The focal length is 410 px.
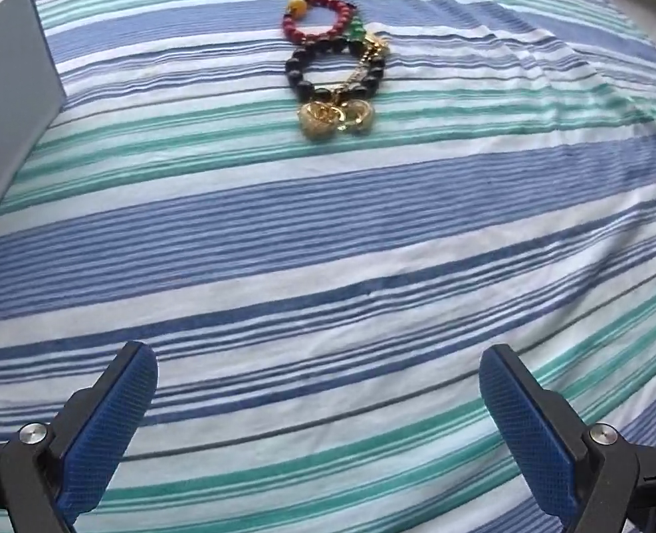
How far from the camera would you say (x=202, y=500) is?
5.78 inches

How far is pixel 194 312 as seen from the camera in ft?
0.593

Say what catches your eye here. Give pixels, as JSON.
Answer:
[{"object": "red bead bracelet", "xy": [315, 14]}, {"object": "dark bead bracelet", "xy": [319, 76]}]

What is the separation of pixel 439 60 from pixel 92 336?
0.308m

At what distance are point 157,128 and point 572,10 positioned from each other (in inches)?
22.27

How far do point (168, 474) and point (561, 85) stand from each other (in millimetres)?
419

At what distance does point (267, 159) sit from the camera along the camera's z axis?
223 millimetres

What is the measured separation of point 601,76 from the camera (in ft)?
1.044

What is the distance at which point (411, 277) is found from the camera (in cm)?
20.6

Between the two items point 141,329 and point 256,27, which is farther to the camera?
point 256,27

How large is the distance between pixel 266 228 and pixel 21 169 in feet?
0.530

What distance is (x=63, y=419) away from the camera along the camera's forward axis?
0.073 meters

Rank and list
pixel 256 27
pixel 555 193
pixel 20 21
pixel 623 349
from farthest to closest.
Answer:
pixel 256 27 > pixel 555 193 > pixel 623 349 > pixel 20 21

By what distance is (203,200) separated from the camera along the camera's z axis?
0.207 meters

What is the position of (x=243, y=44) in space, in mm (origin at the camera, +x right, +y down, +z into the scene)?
(-62, -162, 266)

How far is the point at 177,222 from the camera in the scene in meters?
0.199

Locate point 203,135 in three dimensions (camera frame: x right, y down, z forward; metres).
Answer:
(-0.073, -0.076, 0.225)

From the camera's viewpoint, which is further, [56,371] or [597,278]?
[597,278]
